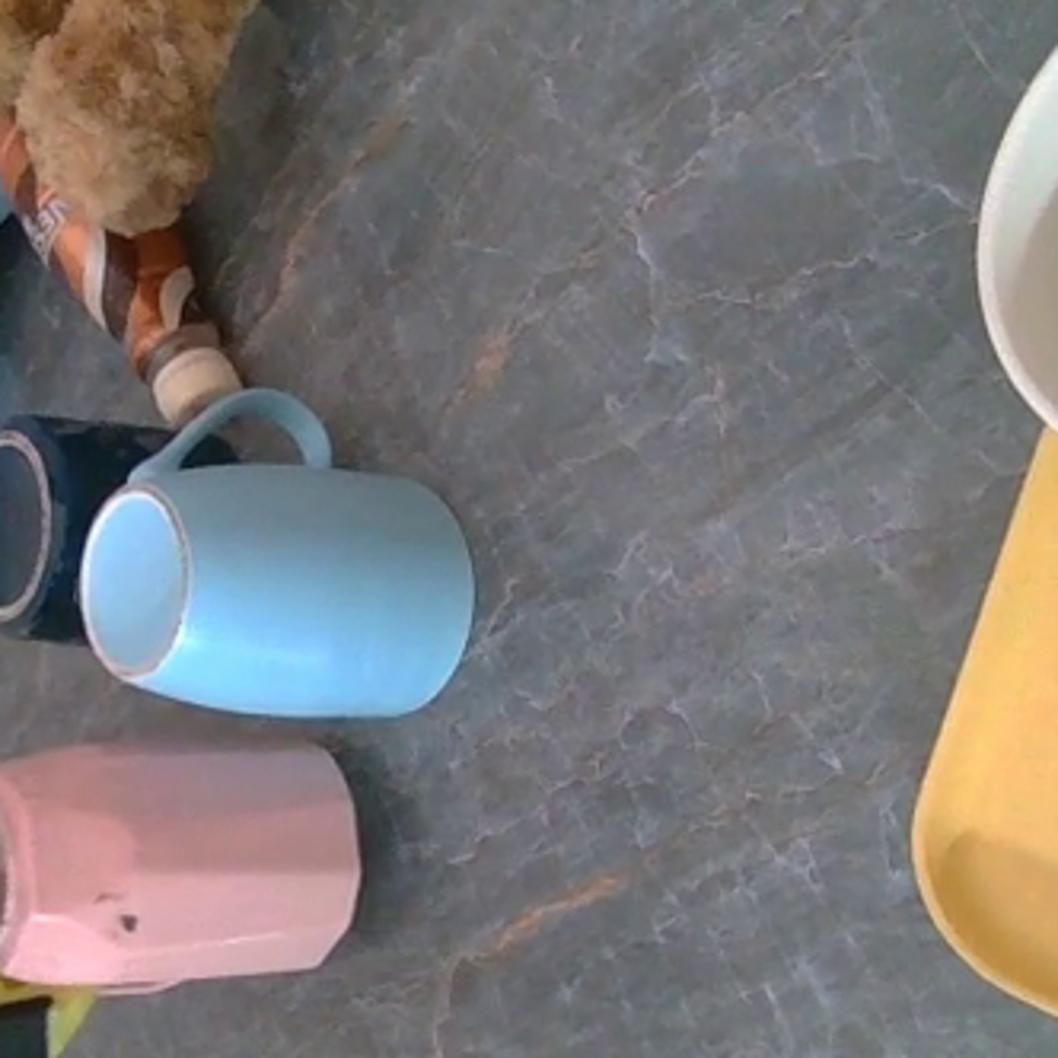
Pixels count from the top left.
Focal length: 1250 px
The pink mug at (160, 871) — depth? (in m)
0.373
Does the light-blue mug at (288, 587) surpass 0.2 m in width?
No
Give me the depth of the light-blue mug at (288, 587). (in m)
0.362
